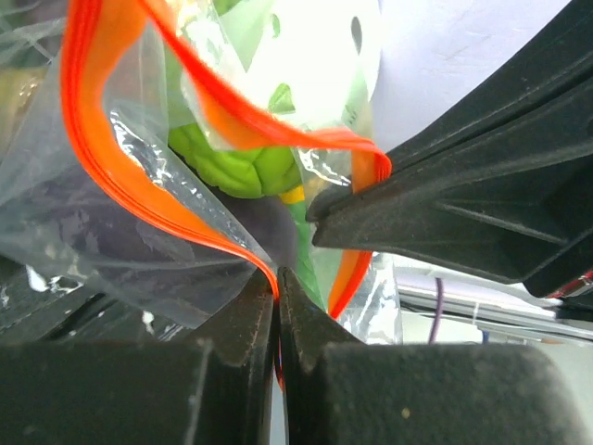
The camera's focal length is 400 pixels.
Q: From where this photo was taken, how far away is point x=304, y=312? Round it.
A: 0.10 metres from the camera.
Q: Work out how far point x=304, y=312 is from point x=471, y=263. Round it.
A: Roughly 0.07 metres.
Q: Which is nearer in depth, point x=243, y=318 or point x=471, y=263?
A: Point x=243, y=318 is in front.
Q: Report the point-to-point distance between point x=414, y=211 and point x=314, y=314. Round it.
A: Around 0.05 metres, point to point.
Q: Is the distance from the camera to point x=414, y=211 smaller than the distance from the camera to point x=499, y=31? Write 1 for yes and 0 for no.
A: 1
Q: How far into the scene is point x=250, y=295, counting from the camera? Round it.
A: 0.11 metres from the camera.
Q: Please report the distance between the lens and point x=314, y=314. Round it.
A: About 0.10 metres from the camera.
